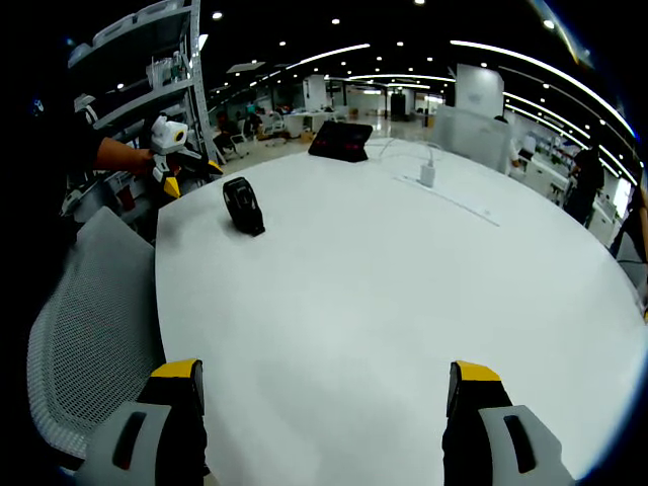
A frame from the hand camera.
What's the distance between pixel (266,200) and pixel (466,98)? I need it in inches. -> 197.3 in
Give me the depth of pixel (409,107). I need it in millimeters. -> 4356 mm
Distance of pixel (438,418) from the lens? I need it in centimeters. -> 12.5 cm
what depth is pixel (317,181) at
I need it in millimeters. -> 475 mm
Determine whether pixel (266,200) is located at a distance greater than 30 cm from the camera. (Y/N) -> Y
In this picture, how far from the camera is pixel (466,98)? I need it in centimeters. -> 280.7 cm
